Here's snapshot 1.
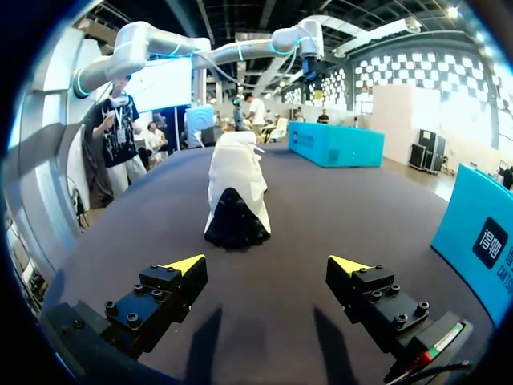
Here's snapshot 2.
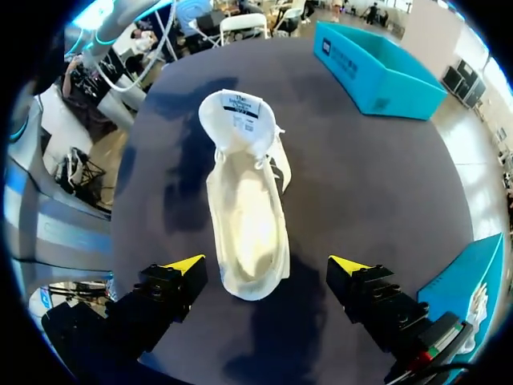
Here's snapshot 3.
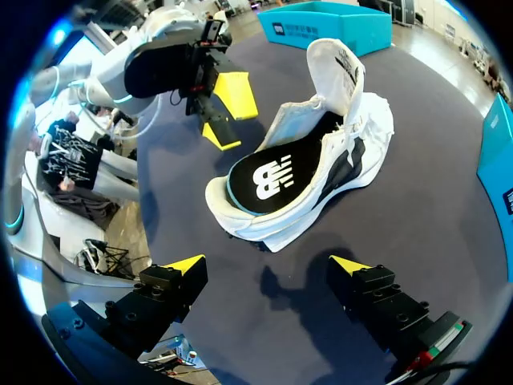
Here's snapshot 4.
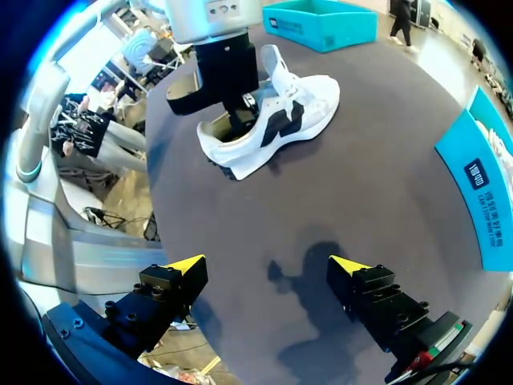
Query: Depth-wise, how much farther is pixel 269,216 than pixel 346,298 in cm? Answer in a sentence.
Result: In this image, pixel 269,216 is behind pixel 346,298 by roughly 20.9 cm.
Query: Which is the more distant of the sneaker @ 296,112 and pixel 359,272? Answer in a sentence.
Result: In this photo, of the sneaker @ 296,112 and pixel 359,272, the more distant one is the sneaker @ 296,112.
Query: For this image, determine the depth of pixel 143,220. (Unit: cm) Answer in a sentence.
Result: The distance from the camera to pixel 143,220 comes out to 141.7 cm.
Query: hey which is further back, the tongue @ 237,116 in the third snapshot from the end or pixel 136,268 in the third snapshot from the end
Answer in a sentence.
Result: Ranking the tongue @ 237,116 in the third snapshot from the end and pixel 136,268 in the third snapshot from the end by depth, the farther comes out as pixel 136,268 in the third snapshot from the end.
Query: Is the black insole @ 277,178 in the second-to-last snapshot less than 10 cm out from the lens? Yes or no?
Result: No.
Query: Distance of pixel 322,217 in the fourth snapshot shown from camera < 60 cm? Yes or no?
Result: Yes.
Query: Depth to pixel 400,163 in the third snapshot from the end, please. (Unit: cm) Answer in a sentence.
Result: From where the picture was taken, pixel 400,163 in the third snapshot from the end is about 27.3 cm away.
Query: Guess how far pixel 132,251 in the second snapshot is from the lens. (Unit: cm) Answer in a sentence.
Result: Pixel 132,251 in the second snapshot is at a depth of 25.2 cm.
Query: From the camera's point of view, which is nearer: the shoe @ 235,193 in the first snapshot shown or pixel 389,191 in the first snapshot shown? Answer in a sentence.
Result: Looking at the shoe @ 235,193 in the first snapshot shown and pixel 389,191 in the first snapshot shown, what sits nearer the lens is the shoe @ 235,193 in the first snapshot shown.
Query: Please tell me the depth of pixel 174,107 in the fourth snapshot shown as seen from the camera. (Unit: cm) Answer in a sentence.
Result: Pixel 174,107 in the fourth snapshot shown is at a depth of 15.5 cm.
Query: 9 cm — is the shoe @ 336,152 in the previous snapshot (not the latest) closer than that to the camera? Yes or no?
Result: No.
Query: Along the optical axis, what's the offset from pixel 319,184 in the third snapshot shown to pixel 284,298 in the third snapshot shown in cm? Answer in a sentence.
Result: The additional distance from the camera to pixel 284,298 in the third snapshot shown, beyond pixel 319,184 in the third snapshot shown, is 5.3 cm.
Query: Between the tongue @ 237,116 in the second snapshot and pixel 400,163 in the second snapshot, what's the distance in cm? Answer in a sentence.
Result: A straight line from the tongue @ 237,116 in the second snapshot to pixel 400,163 in the second snapshot would be 33.6 cm long.
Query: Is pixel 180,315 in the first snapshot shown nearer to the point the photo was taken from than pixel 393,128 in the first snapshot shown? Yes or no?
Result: Yes.
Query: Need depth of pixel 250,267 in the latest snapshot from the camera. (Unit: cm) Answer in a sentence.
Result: The distance from the camera to pixel 250,267 in the latest snapshot is 27.1 cm.
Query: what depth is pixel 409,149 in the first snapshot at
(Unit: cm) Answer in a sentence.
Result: Looking through the camera, pixel 409,149 in the first snapshot is about 353.5 cm away.
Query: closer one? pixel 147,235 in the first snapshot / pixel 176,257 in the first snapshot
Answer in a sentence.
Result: Between pixel 147,235 in the first snapshot and pixel 176,257 in the first snapshot, the one that comes first in depth is pixel 176,257 in the first snapshot.
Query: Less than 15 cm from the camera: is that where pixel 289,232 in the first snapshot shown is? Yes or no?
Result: No.
